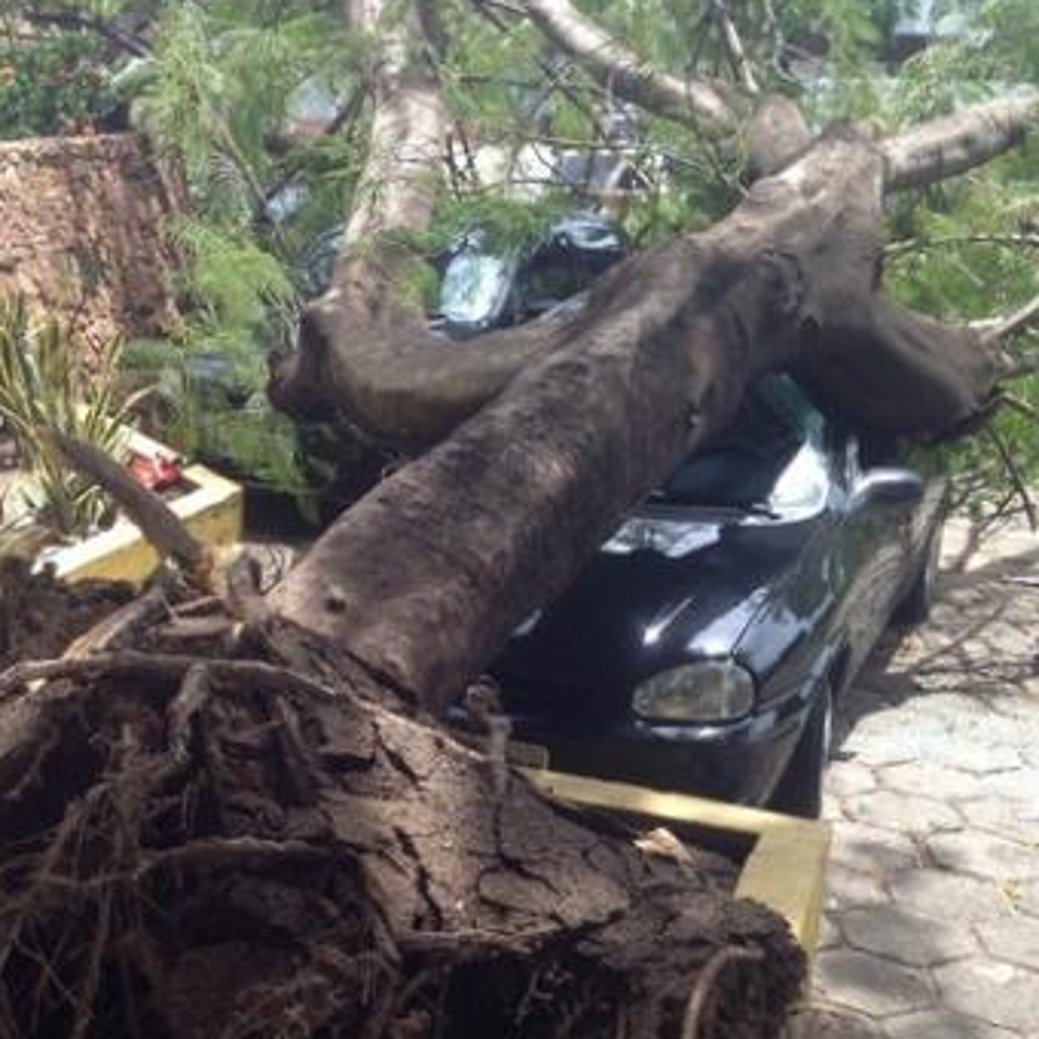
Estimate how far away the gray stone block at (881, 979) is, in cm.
439.8
